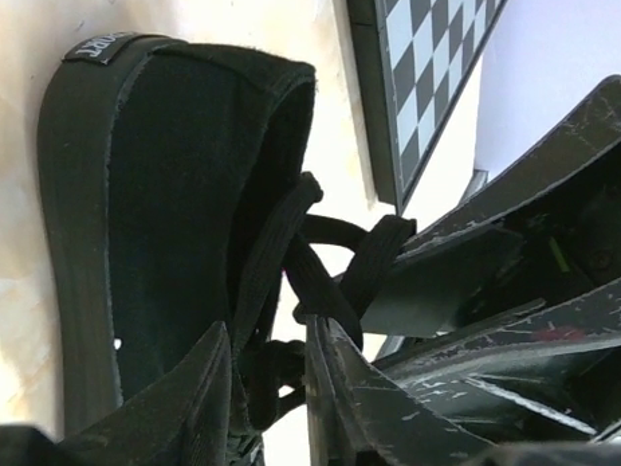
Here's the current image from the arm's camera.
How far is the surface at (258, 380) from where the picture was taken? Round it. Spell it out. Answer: Seventeen centimetres
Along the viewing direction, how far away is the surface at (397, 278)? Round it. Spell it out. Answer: Seventeen centimetres
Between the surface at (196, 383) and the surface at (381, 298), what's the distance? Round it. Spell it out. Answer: Nine centimetres
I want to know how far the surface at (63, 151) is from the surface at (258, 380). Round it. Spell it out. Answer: Nine centimetres
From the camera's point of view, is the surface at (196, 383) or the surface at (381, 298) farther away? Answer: The surface at (381, 298)
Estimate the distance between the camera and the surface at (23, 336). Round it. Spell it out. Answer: Eighteen centimetres
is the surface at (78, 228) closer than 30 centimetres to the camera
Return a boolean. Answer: True
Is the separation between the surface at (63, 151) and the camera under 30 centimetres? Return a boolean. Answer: True
